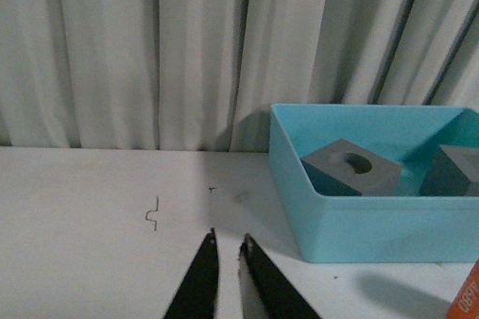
how far is the orange cylinder away from the gripper tips
Use inches. No need to be exact. Answer in JSON. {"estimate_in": 15}
how far is the blue box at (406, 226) away from the gripper tips
Use inches. No need to be exact. Answer in JSON. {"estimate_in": 15}
how far is the cube at (341, 168) away from the gripper tips
Use inches. No need to be exact. Answer in JSON. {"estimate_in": 16}
